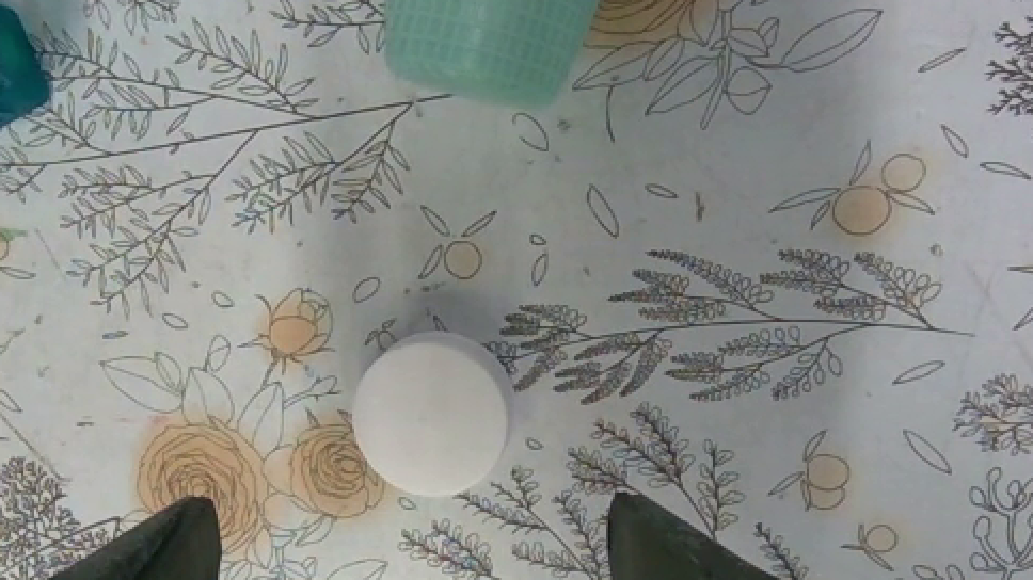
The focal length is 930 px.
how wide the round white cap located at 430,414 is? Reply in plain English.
The round white cap located at 430,414 is roughly 3.8 cm across.
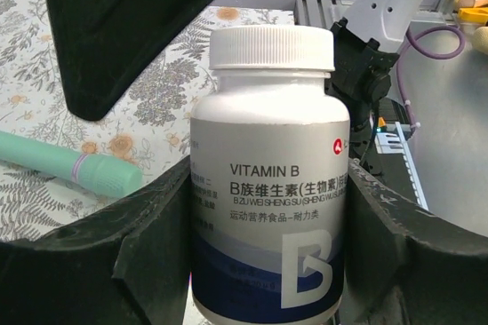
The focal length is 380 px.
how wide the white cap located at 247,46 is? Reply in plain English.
The white cap located at 247,46 is roughly 1.2 cm across.
